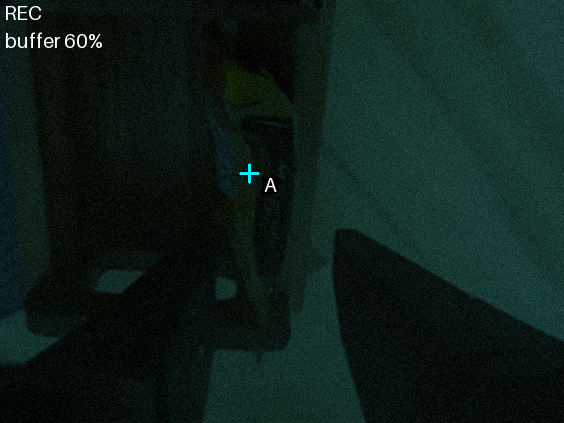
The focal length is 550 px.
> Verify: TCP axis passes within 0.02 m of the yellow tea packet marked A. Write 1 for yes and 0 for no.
1
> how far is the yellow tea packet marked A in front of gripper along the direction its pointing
0.024 m
